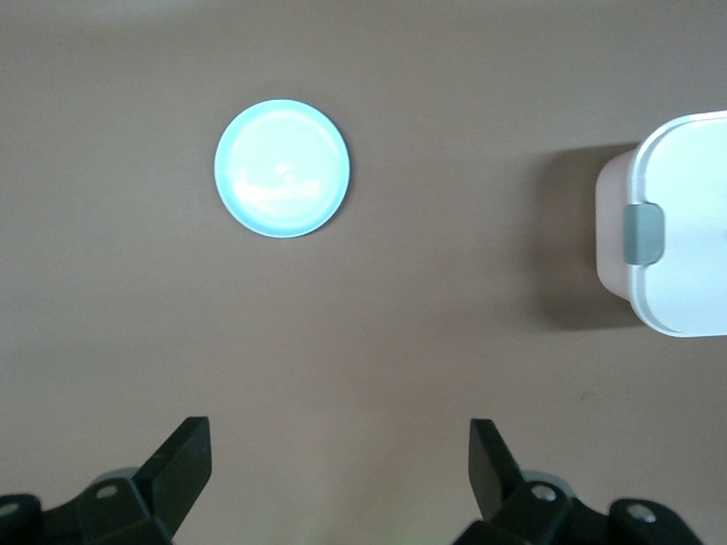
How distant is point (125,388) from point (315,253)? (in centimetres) approx. 36.5 cm
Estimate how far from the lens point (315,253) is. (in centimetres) approx. 63.6 cm
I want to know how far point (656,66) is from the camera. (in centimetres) approx. 58.4 cm
